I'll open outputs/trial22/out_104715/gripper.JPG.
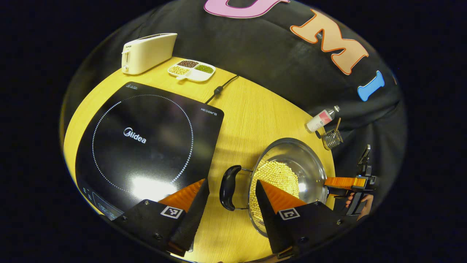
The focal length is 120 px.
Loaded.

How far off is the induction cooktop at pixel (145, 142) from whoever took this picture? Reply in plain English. Around 13.7cm.
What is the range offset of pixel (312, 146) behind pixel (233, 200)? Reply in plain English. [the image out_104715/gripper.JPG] Depth difference is 22.3cm.
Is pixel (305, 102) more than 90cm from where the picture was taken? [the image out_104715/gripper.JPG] No
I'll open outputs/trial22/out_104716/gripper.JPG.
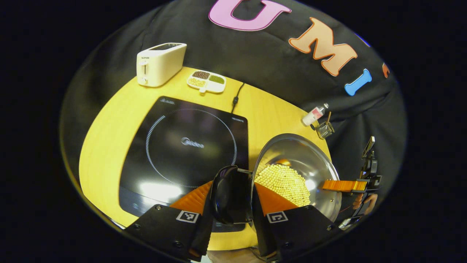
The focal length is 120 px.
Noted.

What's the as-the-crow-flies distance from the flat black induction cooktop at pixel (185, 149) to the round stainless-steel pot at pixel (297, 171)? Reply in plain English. Close to 24.9cm.
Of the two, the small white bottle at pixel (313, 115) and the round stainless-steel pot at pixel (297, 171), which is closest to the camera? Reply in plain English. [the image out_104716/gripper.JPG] I'd say the round stainless-steel pot.
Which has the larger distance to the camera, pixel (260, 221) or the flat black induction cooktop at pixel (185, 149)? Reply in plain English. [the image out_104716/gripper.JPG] The flat black induction cooktop at pixel (185, 149) is more distant.
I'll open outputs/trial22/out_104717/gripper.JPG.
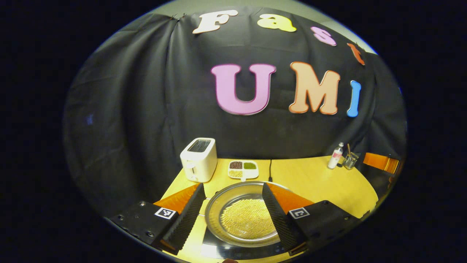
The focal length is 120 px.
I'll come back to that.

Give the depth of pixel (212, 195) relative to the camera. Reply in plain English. Looks like 40.6cm.
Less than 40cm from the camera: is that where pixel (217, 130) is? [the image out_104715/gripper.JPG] Yes
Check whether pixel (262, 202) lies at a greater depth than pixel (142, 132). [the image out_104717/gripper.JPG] No
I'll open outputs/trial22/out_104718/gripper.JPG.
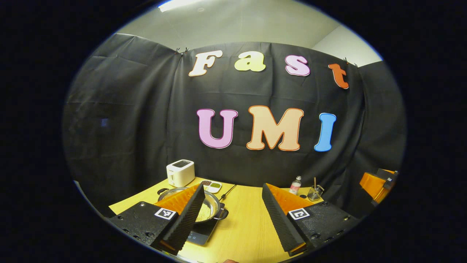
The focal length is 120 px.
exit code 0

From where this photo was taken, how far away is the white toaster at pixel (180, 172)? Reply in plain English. I'd say 62.8cm.
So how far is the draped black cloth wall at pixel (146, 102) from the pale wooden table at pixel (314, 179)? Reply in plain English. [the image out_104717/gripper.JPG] Roughly 97.4cm.
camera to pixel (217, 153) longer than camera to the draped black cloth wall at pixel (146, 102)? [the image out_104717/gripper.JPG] Yes
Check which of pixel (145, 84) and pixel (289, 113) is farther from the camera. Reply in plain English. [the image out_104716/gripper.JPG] Farther: pixel (289, 113)
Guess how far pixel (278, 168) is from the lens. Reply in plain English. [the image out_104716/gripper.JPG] The camera is 21.8cm from pixel (278, 168).
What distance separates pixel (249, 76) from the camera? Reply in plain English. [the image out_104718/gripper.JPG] Its depth is about 67.4cm.
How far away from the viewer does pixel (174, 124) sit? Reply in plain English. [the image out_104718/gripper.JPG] Depth: 83.8cm.
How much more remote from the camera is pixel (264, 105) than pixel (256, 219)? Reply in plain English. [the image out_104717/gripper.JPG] About 27.2cm further away.
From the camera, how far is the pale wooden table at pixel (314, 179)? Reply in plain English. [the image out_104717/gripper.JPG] 45.3cm, roughly.
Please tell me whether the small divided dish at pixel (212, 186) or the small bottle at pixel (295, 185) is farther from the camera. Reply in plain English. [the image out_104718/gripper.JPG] Probably the small divided dish.
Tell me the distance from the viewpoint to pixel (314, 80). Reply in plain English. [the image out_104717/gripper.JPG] It's roughly 41.6cm from the lens.
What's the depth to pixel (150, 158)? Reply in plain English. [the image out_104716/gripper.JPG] Somewhere near 17.8cm.
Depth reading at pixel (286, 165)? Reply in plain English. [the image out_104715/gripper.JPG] Depth: 26.4cm.
